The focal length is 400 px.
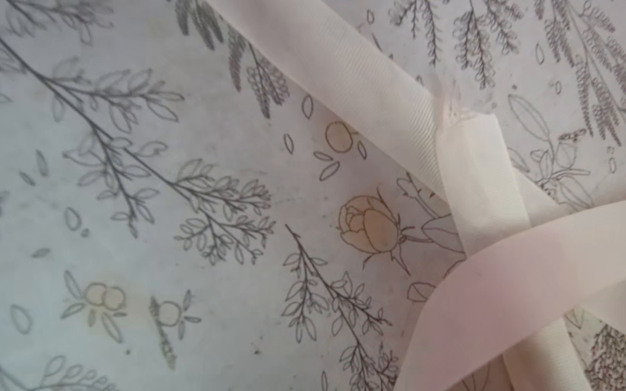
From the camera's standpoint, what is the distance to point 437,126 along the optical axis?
0.415 feet

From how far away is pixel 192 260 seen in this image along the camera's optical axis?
4.30 inches

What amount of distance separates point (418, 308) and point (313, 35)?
8.3cm

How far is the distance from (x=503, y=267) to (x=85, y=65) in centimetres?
12.5

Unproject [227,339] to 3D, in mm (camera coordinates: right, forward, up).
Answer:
(-21, 106, -36)

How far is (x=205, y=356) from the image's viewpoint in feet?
0.34

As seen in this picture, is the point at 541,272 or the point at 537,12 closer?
the point at 541,272

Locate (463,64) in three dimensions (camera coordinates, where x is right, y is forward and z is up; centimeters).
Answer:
(5.2, 13.3, 4.1)

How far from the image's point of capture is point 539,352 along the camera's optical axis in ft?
0.37

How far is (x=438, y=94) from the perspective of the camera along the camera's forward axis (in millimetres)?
129

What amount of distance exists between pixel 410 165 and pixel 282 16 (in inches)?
2.18

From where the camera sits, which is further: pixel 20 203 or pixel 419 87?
pixel 419 87

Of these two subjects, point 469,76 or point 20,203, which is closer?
point 20,203

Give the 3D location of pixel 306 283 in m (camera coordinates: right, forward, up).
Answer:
(-0.001, 0.111, -0.023)

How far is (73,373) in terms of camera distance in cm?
10.1

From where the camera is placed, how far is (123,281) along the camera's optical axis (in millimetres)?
106

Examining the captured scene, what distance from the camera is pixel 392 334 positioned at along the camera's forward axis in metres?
0.11

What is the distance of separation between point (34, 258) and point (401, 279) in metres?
0.09

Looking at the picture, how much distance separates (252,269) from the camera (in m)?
0.11

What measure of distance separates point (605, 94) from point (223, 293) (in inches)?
5.97

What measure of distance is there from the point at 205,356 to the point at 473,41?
0.410 ft
